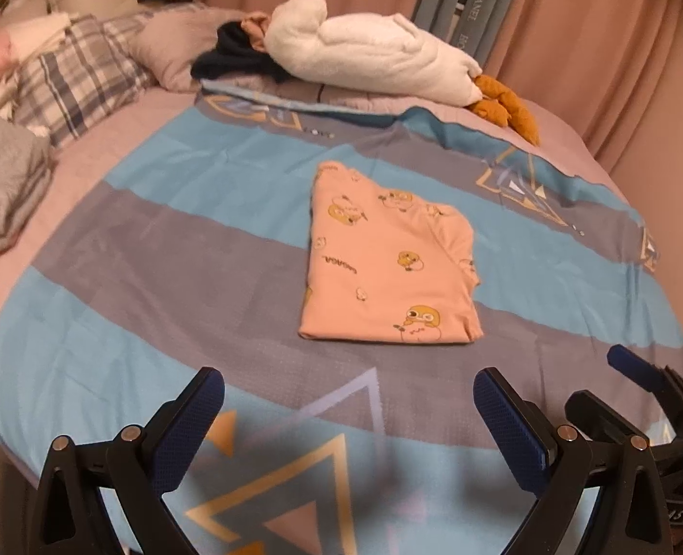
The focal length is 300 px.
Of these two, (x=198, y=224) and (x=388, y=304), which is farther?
(x=198, y=224)

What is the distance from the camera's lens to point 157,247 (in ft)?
0.928

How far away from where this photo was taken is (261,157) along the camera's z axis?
0.426 m

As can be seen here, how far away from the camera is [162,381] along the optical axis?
200mm

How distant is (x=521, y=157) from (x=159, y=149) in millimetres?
711

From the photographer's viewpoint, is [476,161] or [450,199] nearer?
[450,199]

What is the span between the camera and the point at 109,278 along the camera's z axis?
24.3cm

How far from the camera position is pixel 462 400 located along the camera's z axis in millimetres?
236

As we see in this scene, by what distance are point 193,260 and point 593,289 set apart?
61.2 cm

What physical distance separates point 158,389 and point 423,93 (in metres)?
0.714

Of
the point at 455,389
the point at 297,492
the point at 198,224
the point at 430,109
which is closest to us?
the point at 297,492

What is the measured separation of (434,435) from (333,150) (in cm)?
42.4

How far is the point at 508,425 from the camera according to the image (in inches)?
2.98

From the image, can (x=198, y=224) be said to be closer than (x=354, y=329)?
No

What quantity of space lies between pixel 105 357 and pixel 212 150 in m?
0.349

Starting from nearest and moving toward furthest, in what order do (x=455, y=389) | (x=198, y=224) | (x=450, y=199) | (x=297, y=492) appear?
(x=297, y=492)
(x=455, y=389)
(x=198, y=224)
(x=450, y=199)

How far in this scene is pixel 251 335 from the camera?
0.246 meters

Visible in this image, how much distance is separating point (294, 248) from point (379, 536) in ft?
0.936

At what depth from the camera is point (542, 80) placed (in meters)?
0.897

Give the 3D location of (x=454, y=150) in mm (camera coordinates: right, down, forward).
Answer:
(242, -278, 572)

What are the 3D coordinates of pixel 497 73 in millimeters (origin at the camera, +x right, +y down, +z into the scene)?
(683, -916, 960)

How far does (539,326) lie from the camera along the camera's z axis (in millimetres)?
311

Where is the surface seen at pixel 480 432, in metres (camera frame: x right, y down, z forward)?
(0.123, 0.137, 0.218)
